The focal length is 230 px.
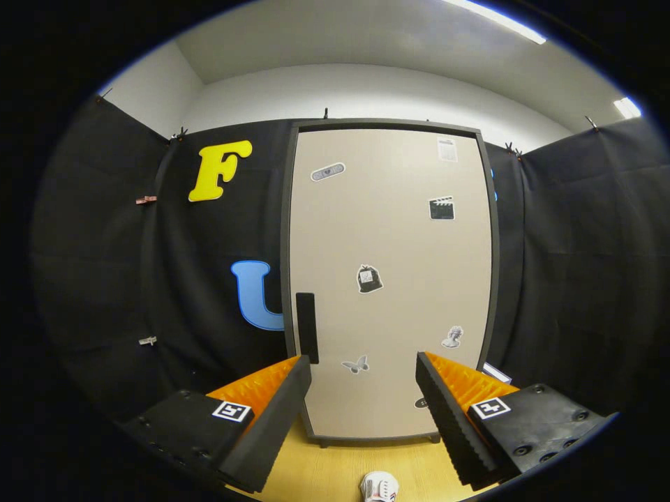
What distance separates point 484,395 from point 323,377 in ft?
1.099

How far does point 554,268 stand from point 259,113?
58.79 inches

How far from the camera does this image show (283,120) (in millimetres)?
811

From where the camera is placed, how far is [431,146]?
1.081ft

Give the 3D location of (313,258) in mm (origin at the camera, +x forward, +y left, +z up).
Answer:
(349, 33, -13)

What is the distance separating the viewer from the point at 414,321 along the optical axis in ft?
1.059

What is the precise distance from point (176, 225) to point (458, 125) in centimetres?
97.1

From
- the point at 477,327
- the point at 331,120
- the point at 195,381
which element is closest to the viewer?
the point at 477,327

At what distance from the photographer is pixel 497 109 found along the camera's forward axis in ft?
2.683

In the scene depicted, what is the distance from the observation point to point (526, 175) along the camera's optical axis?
2.430ft

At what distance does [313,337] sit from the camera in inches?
13.55

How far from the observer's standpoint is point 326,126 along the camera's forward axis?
14.35 inches

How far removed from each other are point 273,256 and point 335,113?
28.92 inches

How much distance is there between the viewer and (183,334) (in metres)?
0.715

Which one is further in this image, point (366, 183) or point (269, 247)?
point (269, 247)

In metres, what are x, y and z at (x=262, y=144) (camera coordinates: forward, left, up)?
(0.801, 0.304, 0.490)

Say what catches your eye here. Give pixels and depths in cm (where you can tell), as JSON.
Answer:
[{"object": "dark vertical handle", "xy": [307, 328], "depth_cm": 34.6}, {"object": "white shoe", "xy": [379, 486]}, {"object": "wooden floor", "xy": [330, 467]}]

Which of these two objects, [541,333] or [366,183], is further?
[541,333]
